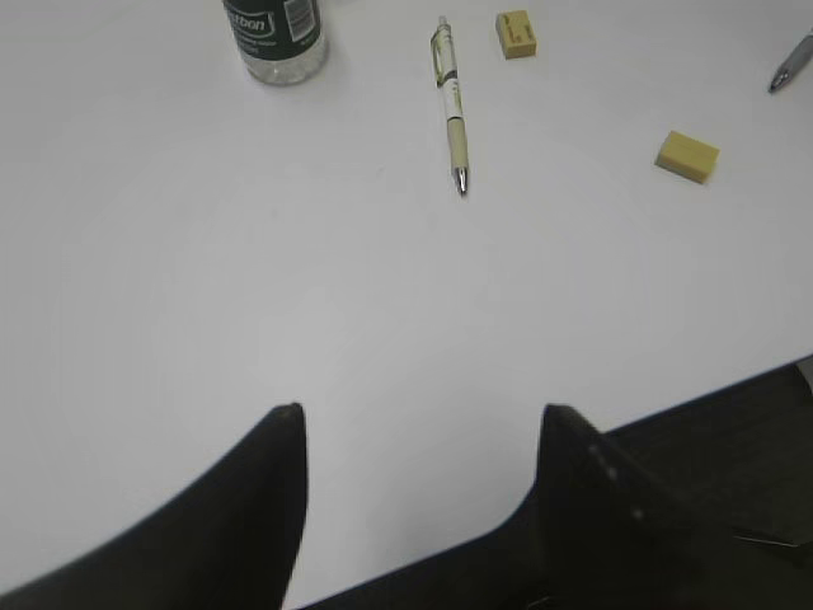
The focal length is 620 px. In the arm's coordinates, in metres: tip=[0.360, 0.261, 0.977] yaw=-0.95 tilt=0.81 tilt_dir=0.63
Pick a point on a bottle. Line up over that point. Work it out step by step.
Bottle: pixel (277, 32)
Where the gripper would land: (415, 525)
Gap right in the image ≈ -0.085 m
Gap up in the image ≈ 0.281 m
Image right, in the arm's axes = (cos(yaw), sin(yaw)) = (cos(-0.95), sin(-0.95)) = (0.582, -0.813)
Image up, in the arm's axes = (-sin(yaw), cos(yaw)) = (0.813, 0.582)
Move = gap right × image right + gap up × image up = -0.085 × (0.582, -0.813) + 0.281 × (0.813, 0.582) = (0.179, 0.233) m
Target = tip + move = (0.360, 0.261) + (0.179, 0.233) = (0.539, 0.494) m
Distance to move = √(0.179² + 0.233²) = 0.294 m
Already lined up (within 0.02 m)? 0.294 ≥ 0.02, so no
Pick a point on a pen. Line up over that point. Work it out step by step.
Pen: pixel (445, 60)
Where the gripper would land: (415, 525)
Gap right in the image ≈ 0.020 m
Gap up in the image ≈ 0.297 m
Image right, in the arm's axes = (cos(yaw), sin(yaw)) = (cos(-0.95), sin(-0.95)) = (0.582, -0.813)
Image up, in the arm's axes = (-sin(yaw), cos(yaw)) = (0.813, 0.582)
Move = gap right × image right + gap up × image up = 0.020 × (0.582, -0.813) + 0.297 × (0.813, 0.582) = (0.253, 0.157) m
Target = tip + move = (0.360, 0.261) + (0.253, 0.157) = (0.613, 0.418) m
Distance to move = √(0.253² + 0.157²) = 0.298 m
Already lined up (within 0.02 m)? 0.298 ≥ 0.02, so no
